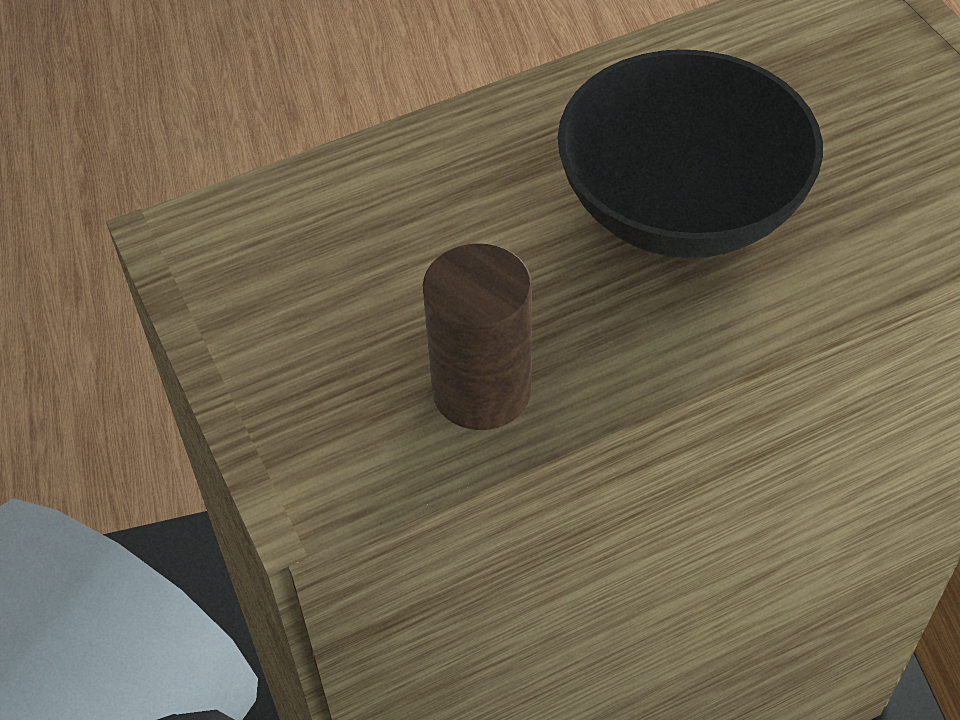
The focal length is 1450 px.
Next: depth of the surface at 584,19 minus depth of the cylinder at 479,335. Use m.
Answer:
About 1.956 m.
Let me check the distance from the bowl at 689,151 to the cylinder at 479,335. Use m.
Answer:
About 0.176 m.
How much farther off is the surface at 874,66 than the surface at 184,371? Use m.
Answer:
About 0.093 m.
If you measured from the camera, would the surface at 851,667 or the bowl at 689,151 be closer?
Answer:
The bowl at 689,151.
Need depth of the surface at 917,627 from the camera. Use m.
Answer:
About 0.931 m.
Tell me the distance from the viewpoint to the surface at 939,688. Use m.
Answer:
About 1.484 m.
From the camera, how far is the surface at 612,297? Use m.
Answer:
About 0.591 m.
